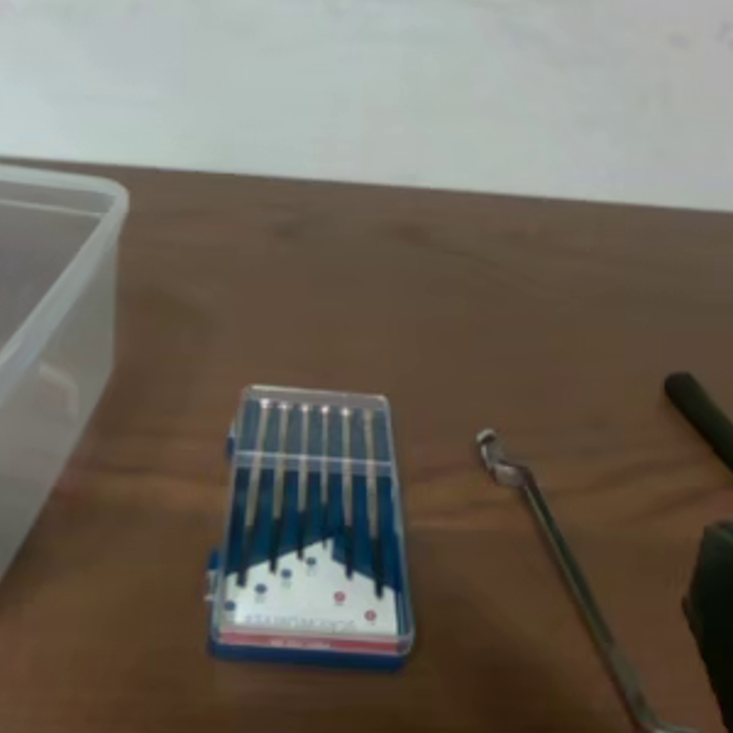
The estimated width of the blue drill-bit case is 3 inches.
